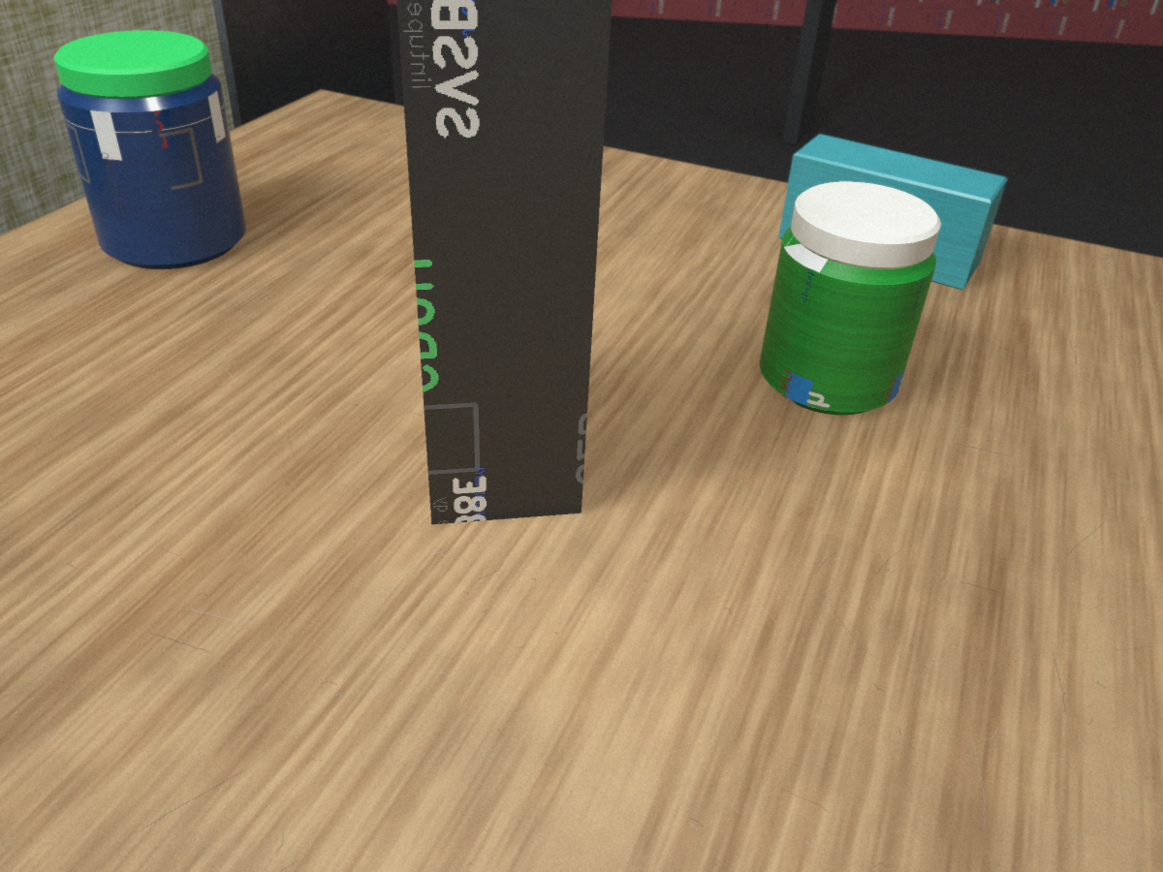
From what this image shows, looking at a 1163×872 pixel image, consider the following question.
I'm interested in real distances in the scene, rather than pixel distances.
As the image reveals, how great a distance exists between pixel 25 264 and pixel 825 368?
448mm

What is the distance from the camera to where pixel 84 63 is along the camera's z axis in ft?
1.61

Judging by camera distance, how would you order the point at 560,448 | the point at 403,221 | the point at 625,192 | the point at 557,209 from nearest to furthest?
the point at 557,209
the point at 560,448
the point at 403,221
the point at 625,192

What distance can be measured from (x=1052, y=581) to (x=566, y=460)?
199 millimetres

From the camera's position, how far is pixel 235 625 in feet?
1.14

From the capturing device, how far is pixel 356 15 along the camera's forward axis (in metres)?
1.81

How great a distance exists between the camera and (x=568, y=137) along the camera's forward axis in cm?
30.3

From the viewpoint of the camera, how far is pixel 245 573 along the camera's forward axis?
1.203 ft

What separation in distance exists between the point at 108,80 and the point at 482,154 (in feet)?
0.96

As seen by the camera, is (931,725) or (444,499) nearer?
(931,725)

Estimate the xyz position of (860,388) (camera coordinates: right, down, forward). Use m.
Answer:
(0.131, -0.022, 0.451)

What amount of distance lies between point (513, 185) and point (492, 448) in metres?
0.11

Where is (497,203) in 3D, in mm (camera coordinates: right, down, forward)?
(-27, -75, 313)

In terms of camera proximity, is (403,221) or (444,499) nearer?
(444,499)

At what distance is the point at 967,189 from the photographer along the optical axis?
554 millimetres

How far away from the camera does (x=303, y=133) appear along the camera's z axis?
0.73 meters

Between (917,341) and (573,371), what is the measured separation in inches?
10.00

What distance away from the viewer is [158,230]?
21.01 inches

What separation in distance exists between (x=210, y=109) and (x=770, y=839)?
1.504 feet

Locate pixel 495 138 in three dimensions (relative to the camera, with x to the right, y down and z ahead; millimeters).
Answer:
(-27, -93, 300)

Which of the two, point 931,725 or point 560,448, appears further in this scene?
point 560,448

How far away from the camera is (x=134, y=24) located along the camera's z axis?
2.495 feet

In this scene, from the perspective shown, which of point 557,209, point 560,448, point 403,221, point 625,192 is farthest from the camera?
point 625,192
